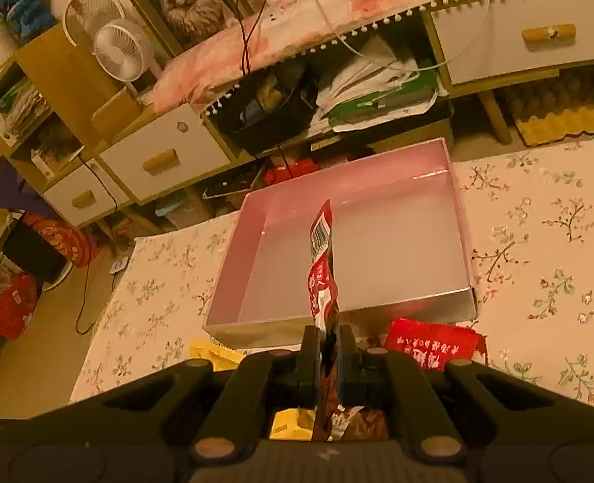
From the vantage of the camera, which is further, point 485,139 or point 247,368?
point 485,139

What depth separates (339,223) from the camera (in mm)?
429

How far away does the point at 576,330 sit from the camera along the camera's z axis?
226 mm

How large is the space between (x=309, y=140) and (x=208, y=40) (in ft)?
1.237

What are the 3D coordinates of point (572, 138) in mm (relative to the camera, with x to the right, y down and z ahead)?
(641, -247, 710)

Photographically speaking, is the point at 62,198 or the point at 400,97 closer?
the point at 400,97

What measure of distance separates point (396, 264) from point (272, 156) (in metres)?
0.660

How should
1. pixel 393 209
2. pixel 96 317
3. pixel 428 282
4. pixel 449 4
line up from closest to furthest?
pixel 428 282 < pixel 393 209 < pixel 449 4 < pixel 96 317

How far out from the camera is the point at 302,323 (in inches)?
12.33

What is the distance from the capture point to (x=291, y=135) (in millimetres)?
847

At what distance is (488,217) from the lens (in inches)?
13.24

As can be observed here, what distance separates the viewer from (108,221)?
1.254 meters

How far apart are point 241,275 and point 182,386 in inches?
13.97

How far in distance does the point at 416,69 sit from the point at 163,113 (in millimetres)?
584

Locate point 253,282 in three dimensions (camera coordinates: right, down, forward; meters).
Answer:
(-0.050, 0.046, 0.432)

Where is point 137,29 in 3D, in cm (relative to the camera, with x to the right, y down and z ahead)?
(-41.7, -53.6, 81.2)

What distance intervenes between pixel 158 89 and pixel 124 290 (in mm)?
546

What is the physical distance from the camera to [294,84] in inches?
32.22

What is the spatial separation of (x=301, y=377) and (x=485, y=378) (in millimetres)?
44

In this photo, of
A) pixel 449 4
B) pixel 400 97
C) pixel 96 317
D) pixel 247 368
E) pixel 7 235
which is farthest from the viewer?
pixel 7 235

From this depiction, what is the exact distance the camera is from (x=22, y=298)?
1.488m

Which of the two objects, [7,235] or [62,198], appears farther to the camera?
[7,235]

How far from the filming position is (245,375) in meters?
0.083
